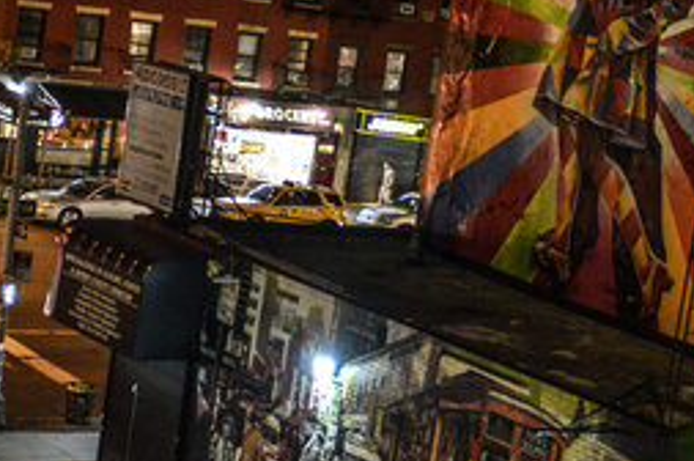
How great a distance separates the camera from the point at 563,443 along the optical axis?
21.9 m

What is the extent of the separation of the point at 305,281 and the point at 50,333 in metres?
17.9

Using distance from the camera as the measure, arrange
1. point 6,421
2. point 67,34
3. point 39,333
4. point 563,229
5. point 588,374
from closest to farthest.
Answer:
point 588,374
point 563,229
point 6,421
point 39,333
point 67,34

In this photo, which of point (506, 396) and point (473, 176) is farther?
point (473, 176)

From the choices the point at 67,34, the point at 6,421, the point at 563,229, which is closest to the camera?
the point at 563,229

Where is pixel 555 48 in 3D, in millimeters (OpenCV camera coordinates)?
(3375, -2960, 26942)

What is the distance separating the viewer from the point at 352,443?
1022 inches

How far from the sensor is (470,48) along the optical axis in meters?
28.8

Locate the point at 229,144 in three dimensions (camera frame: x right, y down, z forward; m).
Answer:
(-4.40, -3.25, 63.52)

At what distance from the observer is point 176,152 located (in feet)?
99.7

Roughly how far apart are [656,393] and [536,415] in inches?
78.3

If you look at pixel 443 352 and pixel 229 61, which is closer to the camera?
pixel 443 352

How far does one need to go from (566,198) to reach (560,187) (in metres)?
0.23

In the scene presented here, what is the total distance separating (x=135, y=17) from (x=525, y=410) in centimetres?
4236

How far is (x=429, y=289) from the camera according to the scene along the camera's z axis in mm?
27357

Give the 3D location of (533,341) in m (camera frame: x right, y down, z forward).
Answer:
(2.71, 1.62, 24.26)

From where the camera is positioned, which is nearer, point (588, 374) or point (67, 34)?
point (588, 374)

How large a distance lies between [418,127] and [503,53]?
38.7 m

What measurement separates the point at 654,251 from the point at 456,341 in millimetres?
3591

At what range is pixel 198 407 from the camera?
97.0ft

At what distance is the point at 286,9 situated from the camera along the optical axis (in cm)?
6461

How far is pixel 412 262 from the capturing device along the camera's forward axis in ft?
97.1

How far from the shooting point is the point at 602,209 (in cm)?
2587
